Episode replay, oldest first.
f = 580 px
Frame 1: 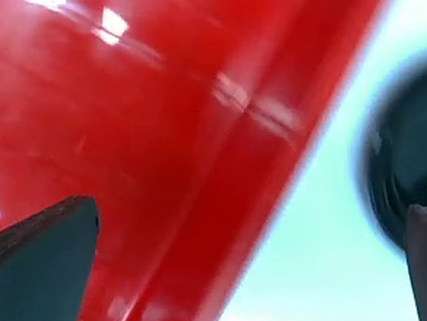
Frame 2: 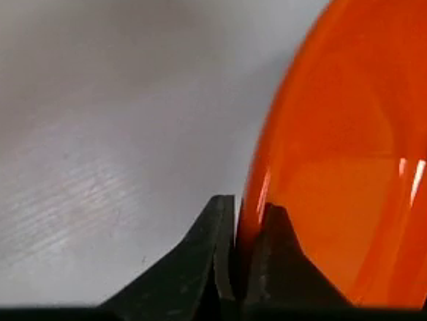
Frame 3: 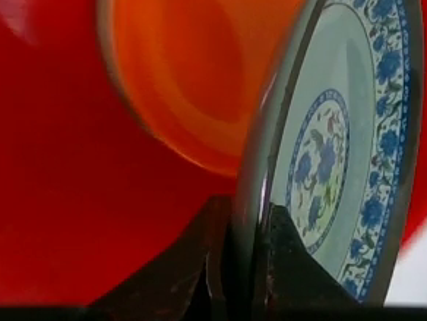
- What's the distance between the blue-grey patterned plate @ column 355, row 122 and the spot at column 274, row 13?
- 9.6 cm.
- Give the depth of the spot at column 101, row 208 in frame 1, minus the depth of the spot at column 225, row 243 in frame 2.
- 22.0 cm.
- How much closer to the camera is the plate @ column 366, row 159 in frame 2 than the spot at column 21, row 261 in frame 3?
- 8.9 cm.
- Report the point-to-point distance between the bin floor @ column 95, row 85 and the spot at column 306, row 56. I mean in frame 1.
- 11.4 cm.
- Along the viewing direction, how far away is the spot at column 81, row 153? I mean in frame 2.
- 30.3 cm.
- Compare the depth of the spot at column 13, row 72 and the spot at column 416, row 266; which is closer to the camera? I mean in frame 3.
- The spot at column 13, row 72.
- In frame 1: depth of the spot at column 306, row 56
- 29.6 cm.
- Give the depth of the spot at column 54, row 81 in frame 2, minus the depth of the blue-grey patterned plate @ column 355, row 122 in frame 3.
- 8.6 cm.
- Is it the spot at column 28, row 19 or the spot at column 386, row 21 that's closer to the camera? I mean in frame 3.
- The spot at column 386, row 21.
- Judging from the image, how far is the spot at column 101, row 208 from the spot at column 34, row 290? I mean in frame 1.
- 21.7 cm.
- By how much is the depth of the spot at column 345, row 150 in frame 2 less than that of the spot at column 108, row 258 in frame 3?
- 11.9 cm.
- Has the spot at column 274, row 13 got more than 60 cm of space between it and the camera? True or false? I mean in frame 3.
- False.
